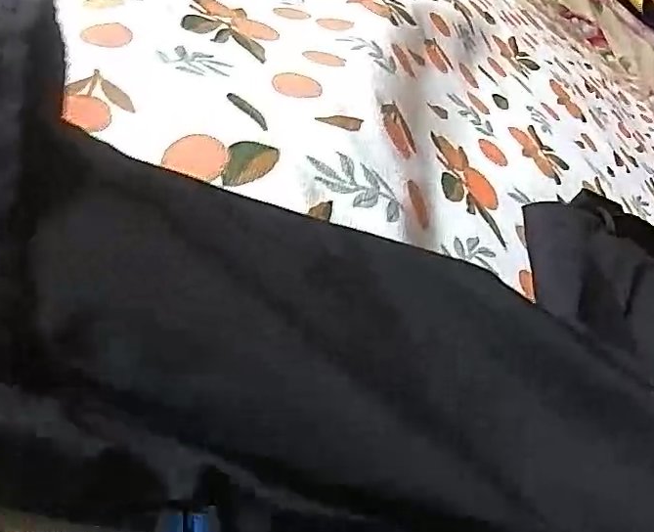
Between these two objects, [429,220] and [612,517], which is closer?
[612,517]

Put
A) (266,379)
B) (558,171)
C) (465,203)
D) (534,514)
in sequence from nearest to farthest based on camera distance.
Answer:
(266,379), (534,514), (465,203), (558,171)

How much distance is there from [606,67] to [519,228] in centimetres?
76.5

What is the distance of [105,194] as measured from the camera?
0.397 ft

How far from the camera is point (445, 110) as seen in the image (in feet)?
1.093

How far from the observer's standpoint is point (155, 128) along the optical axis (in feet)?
0.624

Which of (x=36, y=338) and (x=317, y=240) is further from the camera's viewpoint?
(x=317, y=240)

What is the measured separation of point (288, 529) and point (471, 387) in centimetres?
6.0

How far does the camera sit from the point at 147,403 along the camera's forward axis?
11.4 centimetres

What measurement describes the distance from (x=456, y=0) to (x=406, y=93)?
25.8cm

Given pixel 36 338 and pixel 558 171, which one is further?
pixel 558 171

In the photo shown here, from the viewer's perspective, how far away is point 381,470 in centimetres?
12.9

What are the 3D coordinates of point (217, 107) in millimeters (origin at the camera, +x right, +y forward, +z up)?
(-37, 207, 57)

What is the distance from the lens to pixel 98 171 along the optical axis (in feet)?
0.401

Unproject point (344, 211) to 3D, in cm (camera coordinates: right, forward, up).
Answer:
(0.6, 19.4, 1.7)

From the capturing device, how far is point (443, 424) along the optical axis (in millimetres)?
142

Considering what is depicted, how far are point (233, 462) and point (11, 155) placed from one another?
3.01 inches

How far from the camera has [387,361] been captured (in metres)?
0.141

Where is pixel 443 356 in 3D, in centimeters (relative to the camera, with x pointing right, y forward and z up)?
(3.0, 15.0, -2.2)

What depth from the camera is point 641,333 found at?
0.287 m

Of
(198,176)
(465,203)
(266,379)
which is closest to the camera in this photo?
(266,379)

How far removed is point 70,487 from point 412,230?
151mm

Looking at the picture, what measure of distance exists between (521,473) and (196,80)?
17.2 cm
